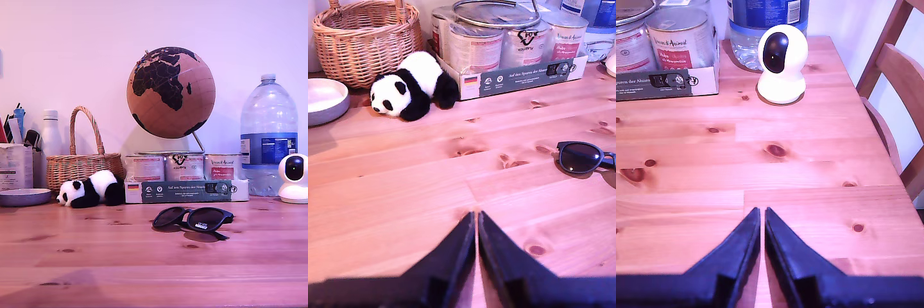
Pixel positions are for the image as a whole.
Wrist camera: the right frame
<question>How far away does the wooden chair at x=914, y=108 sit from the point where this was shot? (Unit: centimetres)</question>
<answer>Estimated at 51.2 centimetres.</answer>
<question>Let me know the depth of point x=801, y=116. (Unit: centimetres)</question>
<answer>It's 48.0 centimetres away.</answer>
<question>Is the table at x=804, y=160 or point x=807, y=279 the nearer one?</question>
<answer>The nearer one is point x=807, y=279.</answer>
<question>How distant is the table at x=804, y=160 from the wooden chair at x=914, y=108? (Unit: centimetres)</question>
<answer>About 24.0 centimetres apart.</answer>
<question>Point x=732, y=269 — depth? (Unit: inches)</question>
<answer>About 3.1 inches from the camera.</answer>
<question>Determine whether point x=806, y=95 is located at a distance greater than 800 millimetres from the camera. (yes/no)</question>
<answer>No</answer>
